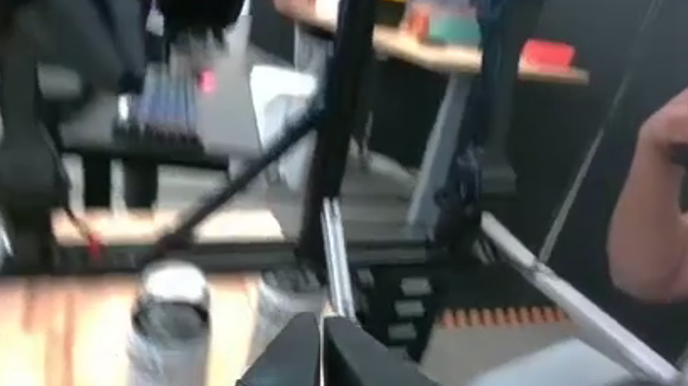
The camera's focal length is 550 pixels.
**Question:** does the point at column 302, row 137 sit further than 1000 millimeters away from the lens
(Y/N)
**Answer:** N

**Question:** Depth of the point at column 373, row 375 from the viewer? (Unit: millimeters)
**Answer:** 76

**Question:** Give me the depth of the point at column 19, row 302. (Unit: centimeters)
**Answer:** 55.9

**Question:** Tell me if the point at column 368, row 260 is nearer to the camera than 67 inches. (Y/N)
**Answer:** Y

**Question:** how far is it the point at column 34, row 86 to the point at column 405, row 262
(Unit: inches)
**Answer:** 21.2

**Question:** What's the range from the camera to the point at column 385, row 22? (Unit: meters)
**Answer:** 2.774

